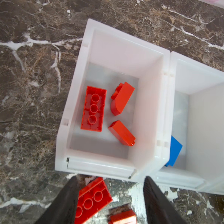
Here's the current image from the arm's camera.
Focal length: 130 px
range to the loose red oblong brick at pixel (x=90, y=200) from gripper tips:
10.9 cm
